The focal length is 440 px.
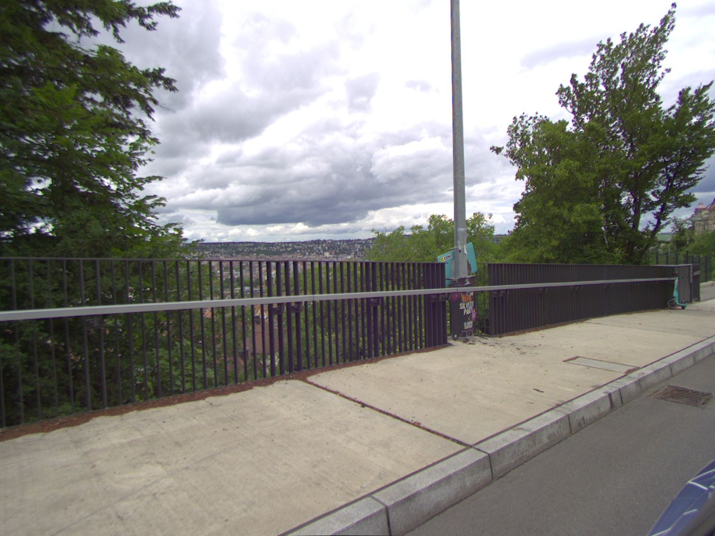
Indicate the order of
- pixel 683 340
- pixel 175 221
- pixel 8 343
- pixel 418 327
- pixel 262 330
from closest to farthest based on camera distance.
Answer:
pixel 8 343 → pixel 418 327 → pixel 683 340 → pixel 175 221 → pixel 262 330

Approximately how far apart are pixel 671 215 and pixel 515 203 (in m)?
4.87

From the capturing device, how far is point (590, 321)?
32.5 ft

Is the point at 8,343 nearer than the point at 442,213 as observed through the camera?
Yes

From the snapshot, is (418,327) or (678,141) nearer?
(418,327)

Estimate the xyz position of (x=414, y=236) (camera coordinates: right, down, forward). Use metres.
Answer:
(4.60, -2.49, 35.95)

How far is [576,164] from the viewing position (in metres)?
13.4

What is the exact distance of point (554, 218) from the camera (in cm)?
1373

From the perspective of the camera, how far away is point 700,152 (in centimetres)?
1410

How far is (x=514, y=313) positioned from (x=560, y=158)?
27.6ft

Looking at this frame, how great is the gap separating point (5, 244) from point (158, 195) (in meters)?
2.67

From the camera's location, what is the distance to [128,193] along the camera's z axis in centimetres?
874

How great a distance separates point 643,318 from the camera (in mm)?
10832

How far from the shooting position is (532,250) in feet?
48.9

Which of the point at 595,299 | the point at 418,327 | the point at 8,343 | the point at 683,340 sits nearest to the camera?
the point at 8,343

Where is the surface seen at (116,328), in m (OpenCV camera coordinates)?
(-4.87, 1.18, 8.84)

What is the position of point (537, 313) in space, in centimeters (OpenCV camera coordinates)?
(372, 91, 928)

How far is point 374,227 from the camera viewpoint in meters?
35.2

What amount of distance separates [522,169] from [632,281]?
14.8 feet

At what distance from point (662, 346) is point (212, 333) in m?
9.81

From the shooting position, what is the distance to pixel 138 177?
9366mm

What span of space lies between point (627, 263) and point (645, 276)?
87 centimetres

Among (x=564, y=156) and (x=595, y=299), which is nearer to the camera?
(x=595, y=299)
